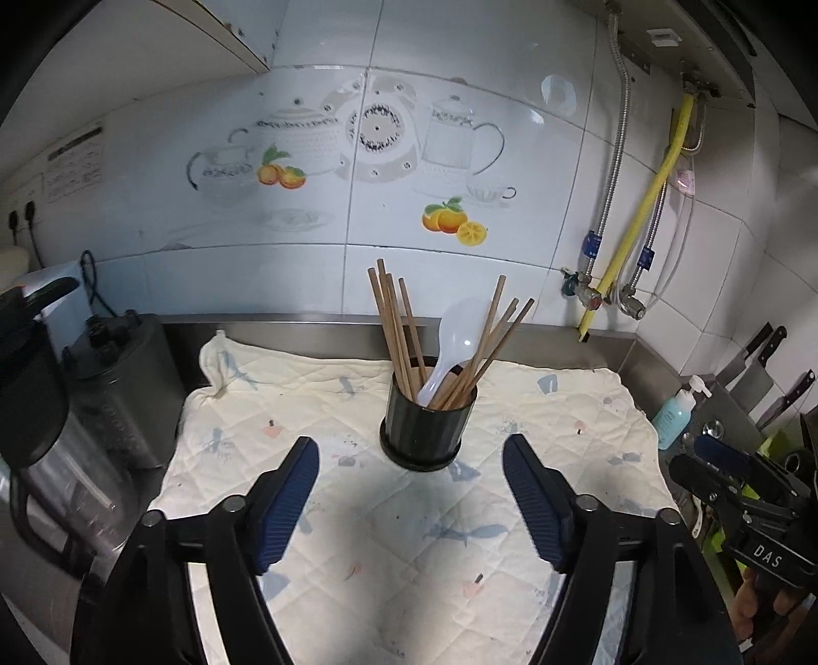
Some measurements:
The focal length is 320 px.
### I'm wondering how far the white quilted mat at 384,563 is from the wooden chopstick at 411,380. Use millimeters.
221

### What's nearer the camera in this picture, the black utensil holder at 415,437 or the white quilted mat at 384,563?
white quilted mat

